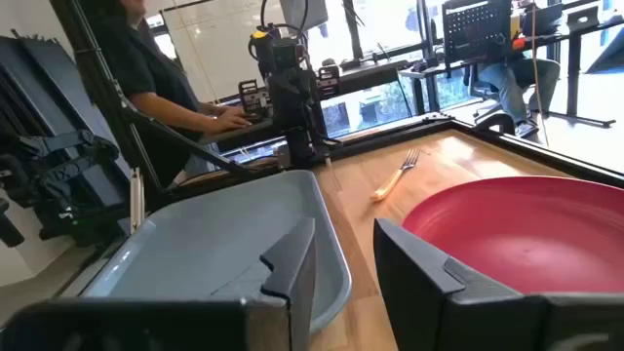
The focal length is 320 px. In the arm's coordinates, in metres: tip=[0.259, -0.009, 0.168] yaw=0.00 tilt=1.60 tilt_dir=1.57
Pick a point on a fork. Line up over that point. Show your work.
Fork: pixel (382, 191)
Where the gripper would land: below the picture
Error right in the picture ≈ 0.060 m
Error up in the picture ≈ 0.393 m
Picture right, in the arm's axes = (cos(yaw), sin(yaw)) = (cos(0.00), sin(0.00)) = (1.000, 0.000)
Picture up, in the arm's axes = (-sin(yaw), cos(yaw)) = (0.000, 1.000)
Move = error right × picture right + error up × picture up = 0.060 × (1.000, 0.000) + 0.393 × (0.000, 1.000) = (0.060, 0.393) m
Goal = tip + move = (0.259, -0.009) + (0.060, 0.393) = (0.319, 0.384) m
Distance to move = √(0.060² + 0.393²) = 0.398 m
Lined up to begin with (within 0.02 m)? 0.398 ≥ 0.02, so no
